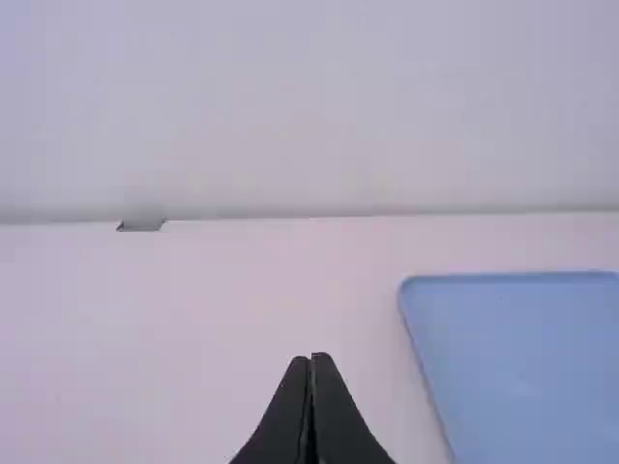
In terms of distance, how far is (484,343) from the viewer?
34.9cm

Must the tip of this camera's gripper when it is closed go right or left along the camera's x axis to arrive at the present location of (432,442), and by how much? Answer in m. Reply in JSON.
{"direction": "right", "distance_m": 0.090}

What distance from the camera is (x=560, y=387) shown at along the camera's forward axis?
308 millimetres

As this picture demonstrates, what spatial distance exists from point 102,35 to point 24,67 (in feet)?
0.38

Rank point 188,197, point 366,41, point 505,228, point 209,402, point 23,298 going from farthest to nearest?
point 188,197, point 505,228, point 366,41, point 23,298, point 209,402

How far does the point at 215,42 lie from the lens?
481 mm

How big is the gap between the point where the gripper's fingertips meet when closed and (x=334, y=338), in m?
0.28

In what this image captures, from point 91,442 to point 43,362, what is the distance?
0.11 m

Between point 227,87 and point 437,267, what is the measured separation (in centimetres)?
36.1

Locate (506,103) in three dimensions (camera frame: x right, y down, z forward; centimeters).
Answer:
(27.1, -18.4, 52.2)

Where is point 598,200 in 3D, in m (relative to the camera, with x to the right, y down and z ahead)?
(0.459, -0.058, 0.599)

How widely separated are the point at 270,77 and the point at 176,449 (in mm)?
435

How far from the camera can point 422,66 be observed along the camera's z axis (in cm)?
49.6

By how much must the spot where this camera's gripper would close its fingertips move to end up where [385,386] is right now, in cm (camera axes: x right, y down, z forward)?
(6.2, 9.2, 22.5)

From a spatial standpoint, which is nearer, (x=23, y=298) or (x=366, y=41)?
(x=23, y=298)

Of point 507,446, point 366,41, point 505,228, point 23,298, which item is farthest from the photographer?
point 505,228

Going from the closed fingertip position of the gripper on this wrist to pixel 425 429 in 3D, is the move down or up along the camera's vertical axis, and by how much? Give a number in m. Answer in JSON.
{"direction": "down", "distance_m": 0.112}

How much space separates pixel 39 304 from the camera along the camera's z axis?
0.41m

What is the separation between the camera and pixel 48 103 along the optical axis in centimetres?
51.7

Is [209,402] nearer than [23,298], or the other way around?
[209,402]

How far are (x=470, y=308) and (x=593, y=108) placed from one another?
36.7cm

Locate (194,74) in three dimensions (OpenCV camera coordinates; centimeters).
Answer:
(-15.4, -21.5, 50.1)

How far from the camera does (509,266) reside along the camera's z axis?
46.2cm

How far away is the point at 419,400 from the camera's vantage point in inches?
12.12

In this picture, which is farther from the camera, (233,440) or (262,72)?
(262,72)

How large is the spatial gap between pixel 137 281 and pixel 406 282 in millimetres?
311

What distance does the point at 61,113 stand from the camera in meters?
0.52
